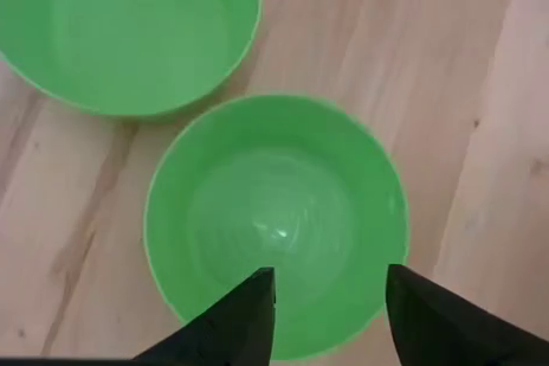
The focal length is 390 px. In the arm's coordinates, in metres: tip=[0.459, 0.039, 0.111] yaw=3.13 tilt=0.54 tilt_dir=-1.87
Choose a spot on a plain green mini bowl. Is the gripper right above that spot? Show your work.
Plain green mini bowl: pixel (277, 194)
Going straight down, the gripper lands at: (277, 278)
Gap right in the picture ≈ -0.002 m
Gap up in the picture ≈ 0.044 m
Picture right, in the arm's axes = (cos(yaw), sin(yaw)) = (cos(3.13), sin(3.13)) = (-1.000, 0.012)
Picture up, in the arm's axes = (-sin(yaw), cos(yaw)) = (-0.012, -1.000)
Move = gap right * picture right + gap up * picture up = -0.002 * (-1.000, 0.012) + 0.044 * (-0.012, -1.000) = (0.001, -0.044) m
New position = tip + move = (0.459, 0.039) + (0.001, -0.044) = (0.460, -0.005) m
Length of the move = sqrt(0.001^2 + (-0.044)^2) = 0.044 m
Lined up (within 0.02 m)? 0.044 >= 0.02, so no
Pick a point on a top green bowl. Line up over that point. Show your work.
Top green bowl: pixel (127, 57)
Going straight down, the gripper lands at: (277, 278)
Gap right in the picture ≈ -0.083 m
Gap up in the picture ≈ 0.115 m
Picture right, in the arm's axes = (cos(yaw), sin(yaw)) = (cos(3.13), sin(3.13)) = (-1.000, 0.012)
Picture up, in the arm's axes = (-sin(yaw), cos(yaw)) = (-0.012, -1.000)
Move = gap right * picture right + gap up * picture up = -0.083 * (-1.000, 0.012) + 0.115 * (-0.012, -1.000) = (0.082, -0.116) m
New position = tip + move = (0.459, 0.039) + (0.082, -0.116) = (0.541, -0.077) m
Length of the move = sqrt(0.082^2 + (-0.116)^2) = 0.142 m
Lined up before the move (within 0.02 m)? 0.142 >= 0.02, so no
